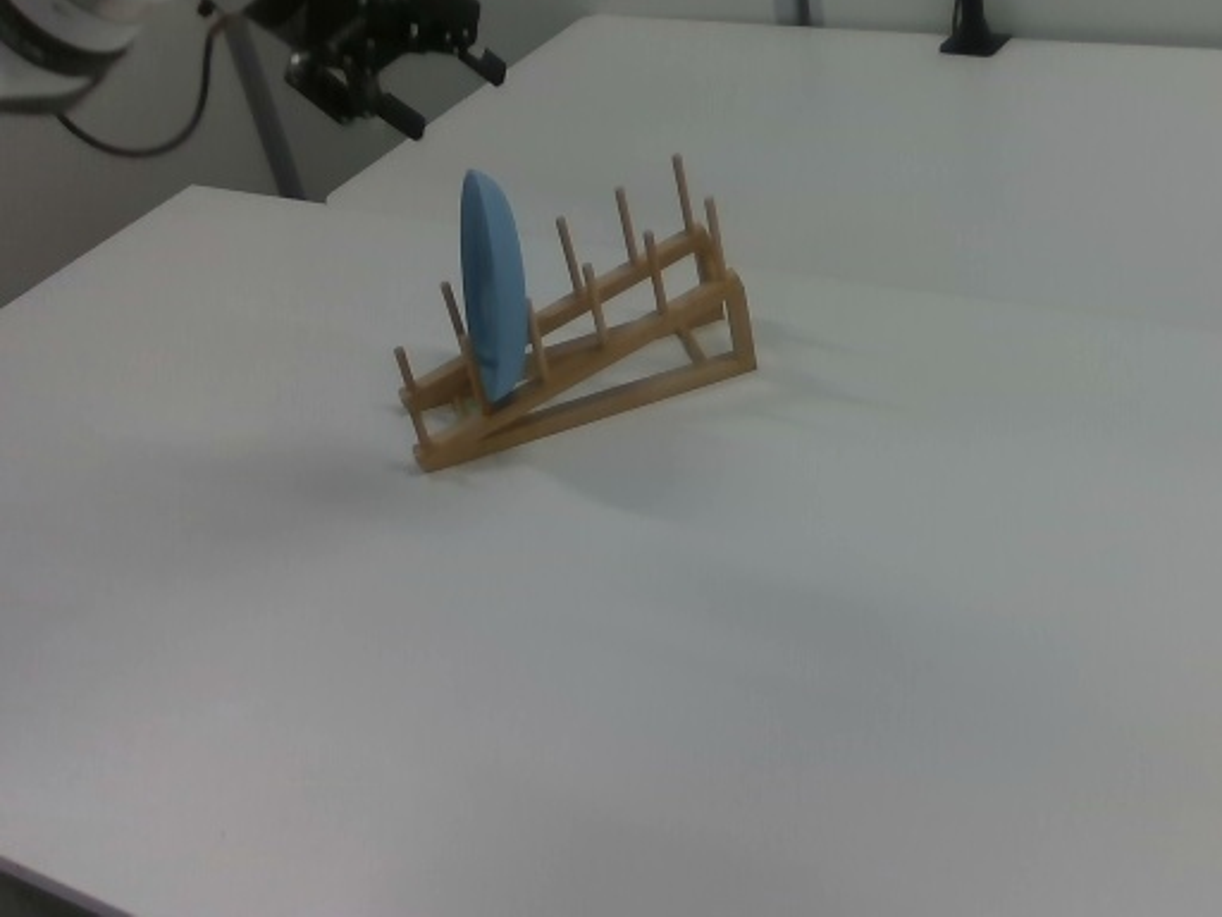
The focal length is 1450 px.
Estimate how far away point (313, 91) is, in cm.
105.4
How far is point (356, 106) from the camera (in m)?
1.073
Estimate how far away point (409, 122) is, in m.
1.091
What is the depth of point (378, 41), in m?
1.004
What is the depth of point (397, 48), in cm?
101.3
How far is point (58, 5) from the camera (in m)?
0.824
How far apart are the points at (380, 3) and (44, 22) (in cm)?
22.5
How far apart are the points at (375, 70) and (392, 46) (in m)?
0.035
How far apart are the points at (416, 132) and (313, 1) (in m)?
0.153
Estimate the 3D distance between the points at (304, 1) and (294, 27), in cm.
2.1
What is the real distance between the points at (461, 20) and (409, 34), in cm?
4.6
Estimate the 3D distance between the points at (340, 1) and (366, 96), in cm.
10.0
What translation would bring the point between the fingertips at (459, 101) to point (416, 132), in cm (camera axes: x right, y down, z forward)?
-3.6, 2.1, 1.5
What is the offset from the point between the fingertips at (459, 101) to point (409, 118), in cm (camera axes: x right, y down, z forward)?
-4.1, 1.0, 1.4
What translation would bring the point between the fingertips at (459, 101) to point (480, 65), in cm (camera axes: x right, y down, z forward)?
2.5, -1.8, -4.4
